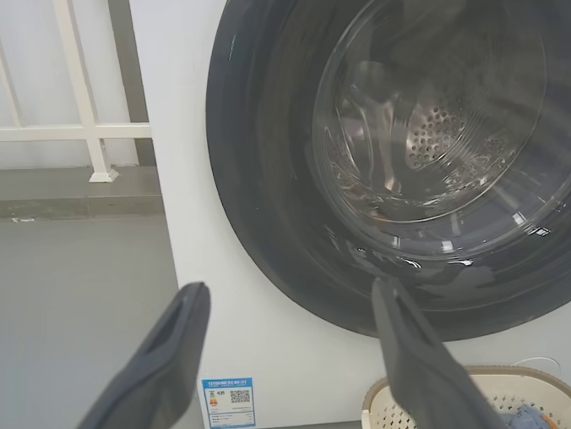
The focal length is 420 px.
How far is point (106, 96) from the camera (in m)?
1.066
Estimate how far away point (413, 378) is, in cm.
8.3
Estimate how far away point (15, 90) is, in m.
1.037
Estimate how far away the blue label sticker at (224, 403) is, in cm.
54.2
